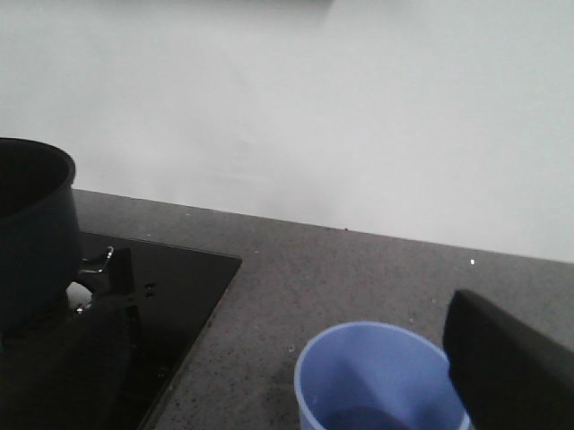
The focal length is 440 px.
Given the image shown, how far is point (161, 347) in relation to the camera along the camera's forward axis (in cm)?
36.2

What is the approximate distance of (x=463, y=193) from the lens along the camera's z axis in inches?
20.05

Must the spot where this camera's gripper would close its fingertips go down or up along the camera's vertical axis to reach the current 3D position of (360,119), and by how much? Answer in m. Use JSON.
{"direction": "up", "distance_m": 0.129}

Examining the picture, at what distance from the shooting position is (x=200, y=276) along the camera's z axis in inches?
17.56

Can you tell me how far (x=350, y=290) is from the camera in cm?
44.6

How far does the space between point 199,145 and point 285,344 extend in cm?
27.8

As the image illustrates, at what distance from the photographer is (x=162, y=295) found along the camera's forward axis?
42.0cm

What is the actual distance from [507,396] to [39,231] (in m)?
0.286

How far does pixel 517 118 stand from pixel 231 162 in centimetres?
32.4

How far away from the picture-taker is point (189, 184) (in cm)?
57.5

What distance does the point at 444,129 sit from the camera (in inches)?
18.94

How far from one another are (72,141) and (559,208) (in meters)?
0.605

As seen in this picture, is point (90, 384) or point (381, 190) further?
point (381, 190)

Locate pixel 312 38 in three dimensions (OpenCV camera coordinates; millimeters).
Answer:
(23, -177, 467)

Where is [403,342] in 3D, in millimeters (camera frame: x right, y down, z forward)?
(68, 83, 267)

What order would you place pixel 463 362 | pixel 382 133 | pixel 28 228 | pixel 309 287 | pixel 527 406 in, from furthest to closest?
1. pixel 382 133
2. pixel 309 287
3. pixel 28 228
4. pixel 463 362
5. pixel 527 406

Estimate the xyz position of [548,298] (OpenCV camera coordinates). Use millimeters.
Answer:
(260, 94, 446)

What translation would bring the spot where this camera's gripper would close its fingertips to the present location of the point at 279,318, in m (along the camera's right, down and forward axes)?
(-0.011, 0.073, 0.290)

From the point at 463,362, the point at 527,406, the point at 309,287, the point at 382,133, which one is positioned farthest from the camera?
the point at 382,133

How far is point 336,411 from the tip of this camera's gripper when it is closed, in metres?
0.187

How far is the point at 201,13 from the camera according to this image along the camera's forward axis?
48.0 centimetres

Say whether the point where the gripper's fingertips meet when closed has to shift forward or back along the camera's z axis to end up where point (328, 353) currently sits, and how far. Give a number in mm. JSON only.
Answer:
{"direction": "forward", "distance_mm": 144}

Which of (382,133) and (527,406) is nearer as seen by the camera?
(527,406)

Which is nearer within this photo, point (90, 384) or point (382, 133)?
point (90, 384)

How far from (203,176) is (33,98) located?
0.239 metres

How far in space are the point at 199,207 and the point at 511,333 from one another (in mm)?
526

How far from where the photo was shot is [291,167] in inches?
20.94
